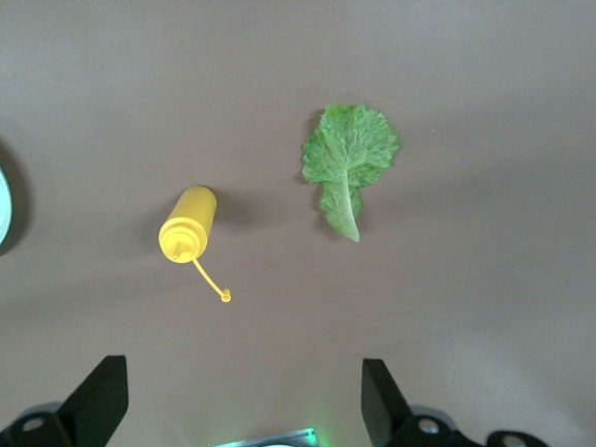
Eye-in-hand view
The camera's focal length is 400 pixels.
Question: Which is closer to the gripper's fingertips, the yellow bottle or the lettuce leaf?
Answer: yellow bottle

